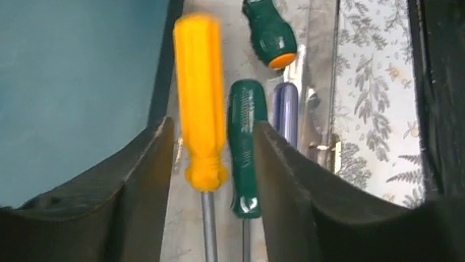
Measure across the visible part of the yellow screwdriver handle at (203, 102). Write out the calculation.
Physical size: about 1.6 cm
Opposite edges: (179, 104), (223, 101)
Apparent size = sqrt((223 - 179)^2 + (104 - 101)^2) = 44 px
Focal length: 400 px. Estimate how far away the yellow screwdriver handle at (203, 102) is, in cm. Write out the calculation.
Distance = focal length * physical size / apparent size = 400 * 1.6 / 44 = 14.5 cm
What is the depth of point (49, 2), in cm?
25.5
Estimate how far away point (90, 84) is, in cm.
24.1
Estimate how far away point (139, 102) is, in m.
0.238
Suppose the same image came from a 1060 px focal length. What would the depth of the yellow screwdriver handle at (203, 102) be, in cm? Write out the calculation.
Distance = focal length * physical size / apparent size = 1060 * 1.6 / 44 = 38.5 cm
